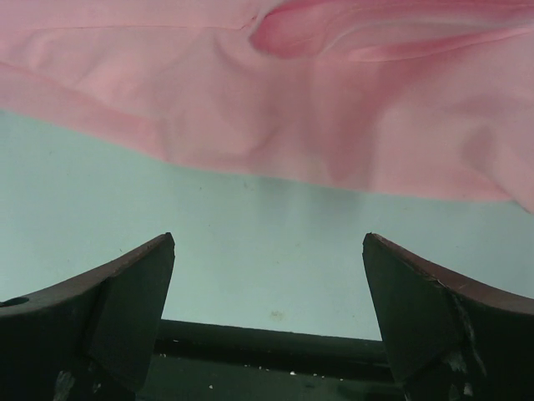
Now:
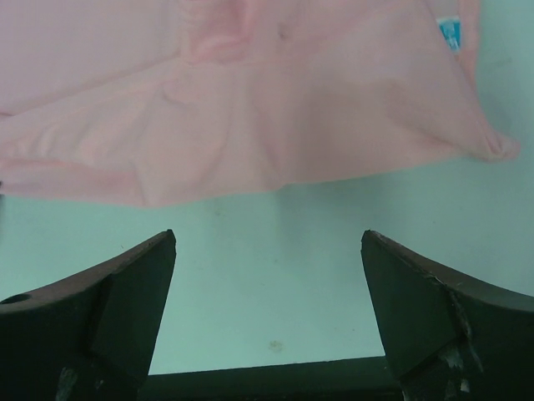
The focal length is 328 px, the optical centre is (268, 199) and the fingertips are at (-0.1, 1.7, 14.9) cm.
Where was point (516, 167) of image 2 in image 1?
out of view
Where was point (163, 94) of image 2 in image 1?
[215, 43]
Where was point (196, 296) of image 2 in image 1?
[205, 258]
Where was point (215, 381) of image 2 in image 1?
[208, 332]
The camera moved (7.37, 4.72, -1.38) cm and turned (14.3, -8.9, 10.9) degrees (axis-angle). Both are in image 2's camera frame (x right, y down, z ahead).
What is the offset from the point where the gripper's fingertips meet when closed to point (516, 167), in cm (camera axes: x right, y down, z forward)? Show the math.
In image 1: out of view, so can't triangulate
Depth by eye ≈ 20.8 cm
Right of the camera ≈ 16.1 cm
Down from the camera ≈ -2.0 cm
From the fingertips = (right, down, depth) - fingertips = (16.1, -2.0, 20.8) - (-0.1, 1.7, 14.9) = (16.2, -3.7, 5.9) cm
If I closed now, would that point be between the fingertips? no
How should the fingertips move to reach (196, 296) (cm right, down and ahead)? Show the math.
In image 1: (205, 258)
Lens distortion: small
Corrected for the turn = (205, 258) rotated by (-14.3, 8.9, -10.9) degrees = (275, 353)
Parallax in x = 275 - 196 = 79 px
Pixels from centre = 275 - 268 = 7 px
Depth = (focal length * move right - pixels from centre * move ahead) / parallax = (328 * 7.37 - 7 * (-1.38)) / 79 = (2417.36 - (-9.66)) / 79 = 2427.02 / 79 = 30.7 cm
Right of the camera = (x - centre x) * depth / focal length = (196 - 268) * 30.7 / 328 = -6.7 cm
Down from the camera = (y - centre y) * depth / focal length = (296 - 199) * 30.7 / 328 = 9.1 cm
From the fingertips = (right, down, depth) - fingertips = (-6.7, 9.1, 30.7) - (-0.1, 1.7, 14.9) = (-6.6, 7.4, 15.8) cm
If I closed now, would that point be between the fingertips? no
